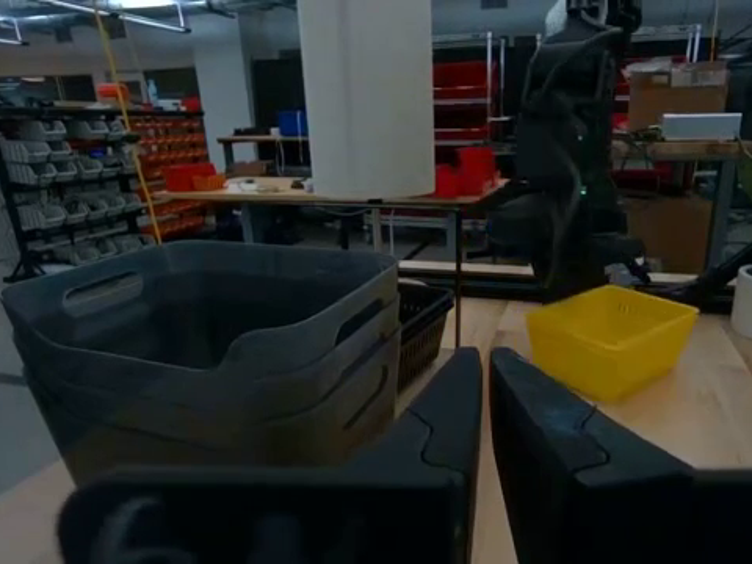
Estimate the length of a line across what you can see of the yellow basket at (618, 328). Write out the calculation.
Real size ≈ 17.4 cm
Edge pixels: (527, 321), (676, 362)
Apparent size = √((676 − 527)² + (362 − 321)²) = 155 px
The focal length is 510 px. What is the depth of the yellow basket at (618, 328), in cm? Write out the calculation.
Depth = focal length × real size / apparent size = 510 × 17.4 / 155 = 57.3 cm
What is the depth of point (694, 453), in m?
0.42
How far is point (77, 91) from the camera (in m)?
4.13
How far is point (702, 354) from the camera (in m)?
0.60
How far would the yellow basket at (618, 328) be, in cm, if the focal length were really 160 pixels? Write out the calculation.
Depth = focal length × real size / apparent size = 160 × 17.4 / 155 = 18.0 cm
